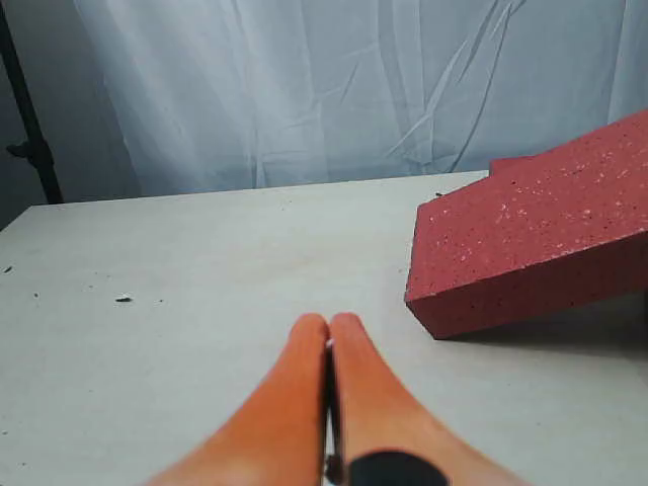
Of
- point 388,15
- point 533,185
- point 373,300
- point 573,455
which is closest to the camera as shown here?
point 573,455

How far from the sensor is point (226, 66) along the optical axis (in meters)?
0.65

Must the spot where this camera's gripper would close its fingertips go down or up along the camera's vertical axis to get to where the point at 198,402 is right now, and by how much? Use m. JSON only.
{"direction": "down", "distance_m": 0.101}

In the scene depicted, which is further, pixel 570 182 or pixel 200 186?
pixel 200 186

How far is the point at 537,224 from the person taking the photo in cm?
34.7

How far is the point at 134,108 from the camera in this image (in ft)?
2.24

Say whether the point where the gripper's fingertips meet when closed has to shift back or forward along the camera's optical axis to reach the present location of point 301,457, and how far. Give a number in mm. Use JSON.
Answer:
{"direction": "back", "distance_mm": 56}

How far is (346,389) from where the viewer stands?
0.274 feet

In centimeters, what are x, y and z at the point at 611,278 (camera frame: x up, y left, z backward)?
(-3.7, -18.3, -31.9)

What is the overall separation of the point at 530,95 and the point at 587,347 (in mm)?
400

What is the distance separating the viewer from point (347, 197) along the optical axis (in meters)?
0.66

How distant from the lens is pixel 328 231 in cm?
57.9

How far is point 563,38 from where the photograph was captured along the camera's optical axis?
636 millimetres

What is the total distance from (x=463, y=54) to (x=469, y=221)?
0.33 m

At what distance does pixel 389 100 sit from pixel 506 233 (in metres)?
0.36

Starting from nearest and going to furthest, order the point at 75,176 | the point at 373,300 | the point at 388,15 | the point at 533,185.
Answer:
1. the point at 533,185
2. the point at 373,300
3. the point at 388,15
4. the point at 75,176

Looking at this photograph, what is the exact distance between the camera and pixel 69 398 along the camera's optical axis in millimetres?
380

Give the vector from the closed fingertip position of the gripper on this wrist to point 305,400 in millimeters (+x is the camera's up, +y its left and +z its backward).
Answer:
(3, 4, 40)

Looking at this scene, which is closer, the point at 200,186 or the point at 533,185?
the point at 533,185

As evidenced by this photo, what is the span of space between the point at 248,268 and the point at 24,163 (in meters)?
0.42

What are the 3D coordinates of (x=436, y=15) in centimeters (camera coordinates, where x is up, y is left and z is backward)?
(25.3, -14.2, -62.2)

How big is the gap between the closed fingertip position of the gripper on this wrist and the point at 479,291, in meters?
0.26

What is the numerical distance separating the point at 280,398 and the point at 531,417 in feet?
1.01

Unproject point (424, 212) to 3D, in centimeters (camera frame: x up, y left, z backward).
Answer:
(0.7, -9.2, -44.7)

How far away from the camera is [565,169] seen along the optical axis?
0.36m

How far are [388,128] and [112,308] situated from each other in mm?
418

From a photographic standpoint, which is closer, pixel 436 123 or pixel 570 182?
pixel 570 182
